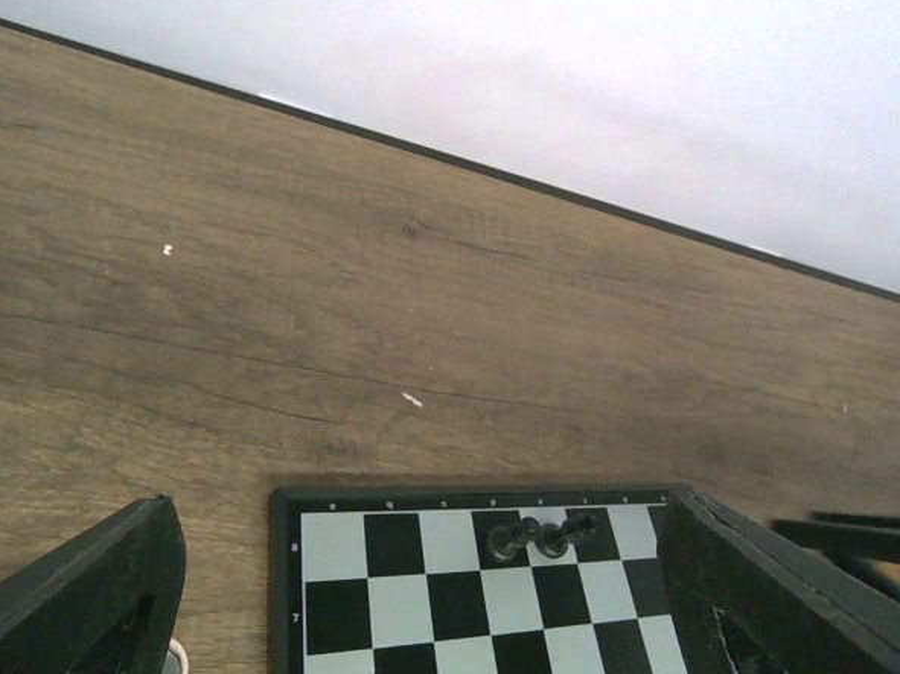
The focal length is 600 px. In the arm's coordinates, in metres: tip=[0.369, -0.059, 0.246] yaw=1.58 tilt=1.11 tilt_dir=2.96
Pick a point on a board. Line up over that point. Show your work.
Board: pixel (387, 581)
Where the gripper would land: below the picture
Error right in the picture ~ 0.063 m
Error up in the picture ~ 0.041 m
Picture right, in the arm's axes = (cos(yaw), sin(yaw)) = (cos(1.58), sin(1.58)) = (-0.009, 1.000)
Picture up, in the arm's axes = (-sin(yaw), cos(yaw)) = (-1.000, -0.009)
Move = error right * picture right + error up * picture up = 0.063 * (-0.009, 1.000) + 0.041 * (-1.000, -0.009) = (-0.042, 0.063) m
New position = tip + move = (0.369, -0.059) + (-0.042, 0.063) = (0.327, 0.004) m
Distance to move = sqrt((-0.042)**2 + 0.063**2) = 0.076 m
Lined up already (within 0.02 m)? 0.076 >= 0.02, so no
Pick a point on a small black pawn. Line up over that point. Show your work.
Small black pawn: pixel (506, 537)
Where the gripper would land: below the picture
Error right in the picture ~ 0.131 m
Error up in the picture ~ 0.069 m
Picture right, in the arm's axes = (cos(yaw), sin(yaw)) = (cos(1.58), sin(1.58)) = (-0.009, 1.000)
Picture up, in the arm's axes = (-sin(yaw), cos(yaw)) = (-1.000, -0.009)
Move = error right * picture right + error up * picture up = 0.131 * (-0.009, 1.000) + 0.069 * (-1.000, -0.009) = (-0.070, 0.130) m
New position = tip + move = (0.369, -0.059) + (-0.070, 0.130) = (0.299, 0.071) m
Distance to move = sqrt((-0.070)**2 + 0.130**2) = 0.148 m
Lined up already (within 0.02 m)? 0.148 >= 0.02, so no
